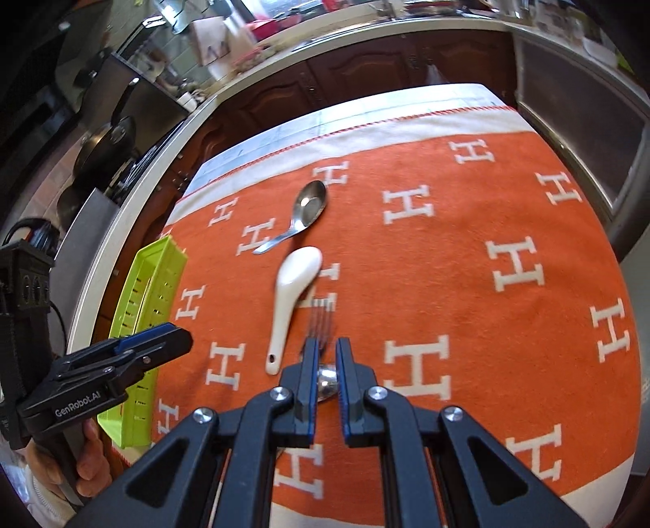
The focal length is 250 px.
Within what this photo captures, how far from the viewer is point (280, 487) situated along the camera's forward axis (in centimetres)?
14.1

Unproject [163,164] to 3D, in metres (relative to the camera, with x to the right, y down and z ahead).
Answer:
(-0.403, -0.287, 0.469)

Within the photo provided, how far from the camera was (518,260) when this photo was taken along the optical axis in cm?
15.1

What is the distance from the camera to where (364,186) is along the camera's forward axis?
0.820ft

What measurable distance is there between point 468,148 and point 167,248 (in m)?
0.402

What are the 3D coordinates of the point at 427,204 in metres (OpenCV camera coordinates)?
(0.094, -0.070, 0.209)

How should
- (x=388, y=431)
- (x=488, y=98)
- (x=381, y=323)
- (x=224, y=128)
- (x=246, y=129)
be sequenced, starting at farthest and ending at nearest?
(x=246, y=129) → (x=224, y=128) → (x=488, y=98) → (x=381, y=323) → (x=388, y=431)

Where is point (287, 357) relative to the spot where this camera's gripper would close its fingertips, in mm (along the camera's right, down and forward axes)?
(-32, 26, 65)

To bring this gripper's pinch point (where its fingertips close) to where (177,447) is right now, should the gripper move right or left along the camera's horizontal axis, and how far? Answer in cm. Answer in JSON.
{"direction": "left", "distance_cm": 4.4}

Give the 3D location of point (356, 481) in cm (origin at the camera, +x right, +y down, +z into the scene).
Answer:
(2.1, 13.7, 12.7)

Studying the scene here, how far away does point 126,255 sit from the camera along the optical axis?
0.391 metres

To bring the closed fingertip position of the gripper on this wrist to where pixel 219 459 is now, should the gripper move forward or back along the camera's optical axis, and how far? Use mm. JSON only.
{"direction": "back", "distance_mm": 69}

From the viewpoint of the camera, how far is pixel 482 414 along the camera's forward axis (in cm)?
11.9

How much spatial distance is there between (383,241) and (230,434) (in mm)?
186

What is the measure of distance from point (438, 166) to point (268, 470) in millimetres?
278

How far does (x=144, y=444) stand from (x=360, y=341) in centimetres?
30.0

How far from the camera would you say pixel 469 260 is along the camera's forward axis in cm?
17.0

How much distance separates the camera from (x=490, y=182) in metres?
0.191

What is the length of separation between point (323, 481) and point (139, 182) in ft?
2.121

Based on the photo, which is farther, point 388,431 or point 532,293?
point 532,293

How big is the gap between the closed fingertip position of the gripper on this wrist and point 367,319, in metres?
0.062

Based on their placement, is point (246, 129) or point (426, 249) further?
point (246, 129)

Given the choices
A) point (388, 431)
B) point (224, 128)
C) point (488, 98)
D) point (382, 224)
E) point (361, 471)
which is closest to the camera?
point (388, 431)

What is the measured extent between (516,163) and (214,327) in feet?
1.221

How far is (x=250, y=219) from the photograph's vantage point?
30.2cm

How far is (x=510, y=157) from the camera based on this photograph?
193 mm

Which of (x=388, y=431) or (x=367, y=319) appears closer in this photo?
(x=388, y=431)
